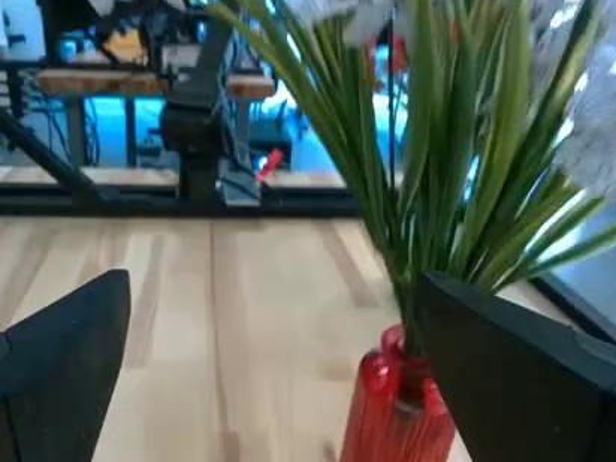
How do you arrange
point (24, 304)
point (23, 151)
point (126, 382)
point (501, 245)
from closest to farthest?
1. point (501, 245)
2. point (126, 382)
3. point (24, 304)
4. point (23, 151)

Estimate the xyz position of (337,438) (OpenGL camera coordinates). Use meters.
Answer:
(0.019, -0.145, -0.350)

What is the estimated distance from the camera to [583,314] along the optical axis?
50.9cm

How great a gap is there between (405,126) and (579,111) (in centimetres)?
5.1

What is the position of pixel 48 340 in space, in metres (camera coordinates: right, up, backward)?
(-0.038, -0.016, -0.066)

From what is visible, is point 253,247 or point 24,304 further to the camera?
point 253,247

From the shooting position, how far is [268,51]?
0.570 feet

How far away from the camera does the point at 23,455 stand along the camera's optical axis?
57 mm

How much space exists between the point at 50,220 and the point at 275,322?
13.38 inches

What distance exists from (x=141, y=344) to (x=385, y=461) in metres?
0.248

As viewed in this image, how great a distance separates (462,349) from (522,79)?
10.3 centimetres

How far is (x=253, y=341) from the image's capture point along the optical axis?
42.9 centimetres

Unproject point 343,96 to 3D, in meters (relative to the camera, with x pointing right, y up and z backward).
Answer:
(0.012, 0.048, -0.175)

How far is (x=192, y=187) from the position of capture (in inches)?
24.77

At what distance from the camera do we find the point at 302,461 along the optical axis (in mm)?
329

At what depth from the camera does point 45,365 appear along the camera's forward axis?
0.062m

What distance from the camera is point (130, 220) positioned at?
0.608 meters

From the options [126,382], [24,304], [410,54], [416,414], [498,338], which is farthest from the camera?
[24,304]

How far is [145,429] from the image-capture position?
330mm

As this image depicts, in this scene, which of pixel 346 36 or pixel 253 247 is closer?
pixel 346 36

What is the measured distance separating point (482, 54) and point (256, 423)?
286 millimetres

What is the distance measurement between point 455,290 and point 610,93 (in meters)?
0.081
